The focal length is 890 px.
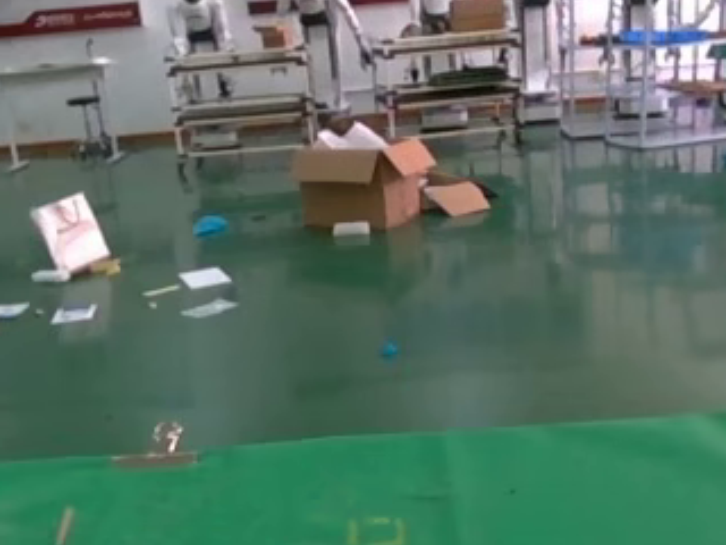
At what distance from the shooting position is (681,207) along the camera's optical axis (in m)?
4.539

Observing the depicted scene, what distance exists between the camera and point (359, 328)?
3202 millimetres

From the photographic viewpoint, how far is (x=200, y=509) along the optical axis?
26.48 inches

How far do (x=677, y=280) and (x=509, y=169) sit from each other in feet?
7.313

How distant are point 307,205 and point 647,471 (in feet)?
11.952

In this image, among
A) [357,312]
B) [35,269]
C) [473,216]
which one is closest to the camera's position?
[357,312]

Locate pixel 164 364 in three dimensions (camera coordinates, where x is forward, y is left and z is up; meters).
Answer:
(2.985, 0.663, -0.308)

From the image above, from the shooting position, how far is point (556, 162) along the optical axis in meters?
5.730

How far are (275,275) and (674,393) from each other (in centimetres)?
185.0

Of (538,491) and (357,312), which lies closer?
(538,491)

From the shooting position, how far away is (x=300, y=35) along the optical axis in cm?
633.2

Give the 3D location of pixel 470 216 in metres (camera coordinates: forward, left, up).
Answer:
(4.568, -0.553, 0.284)

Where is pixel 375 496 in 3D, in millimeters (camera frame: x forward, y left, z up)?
(673, -10, -170)

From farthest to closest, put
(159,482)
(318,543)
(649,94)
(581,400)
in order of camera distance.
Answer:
(649,94) → (581,400) → (159,482) → (318,543)

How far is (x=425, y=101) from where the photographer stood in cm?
620.4

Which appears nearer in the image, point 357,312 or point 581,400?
point 581,400

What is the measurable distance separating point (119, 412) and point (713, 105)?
5.304m

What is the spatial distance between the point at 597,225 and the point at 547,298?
1.076 m

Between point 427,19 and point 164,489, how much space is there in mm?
6176

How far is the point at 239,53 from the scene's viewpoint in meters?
6.097

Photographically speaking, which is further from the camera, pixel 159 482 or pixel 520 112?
pixel 520 112

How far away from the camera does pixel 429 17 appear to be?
650.4 centimetres

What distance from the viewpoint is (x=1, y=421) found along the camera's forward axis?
2.659 meters
